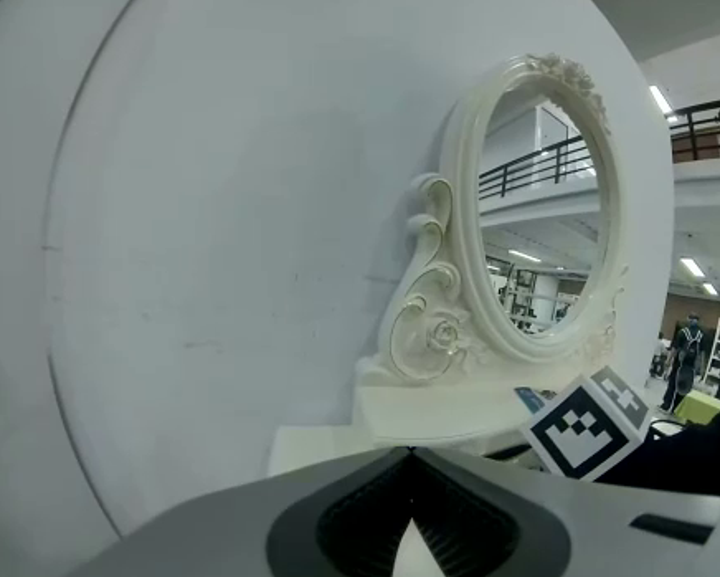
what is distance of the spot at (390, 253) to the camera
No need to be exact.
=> roughly 40 centimetres
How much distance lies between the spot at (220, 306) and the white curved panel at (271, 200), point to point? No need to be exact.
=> roughly 18 centimetres
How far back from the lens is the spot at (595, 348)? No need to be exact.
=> roughly 44 centimetres
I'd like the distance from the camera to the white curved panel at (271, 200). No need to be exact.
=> roughly 38 centimetres
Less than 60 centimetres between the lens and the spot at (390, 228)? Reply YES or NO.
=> YES
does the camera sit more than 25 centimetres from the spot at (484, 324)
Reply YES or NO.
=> YES
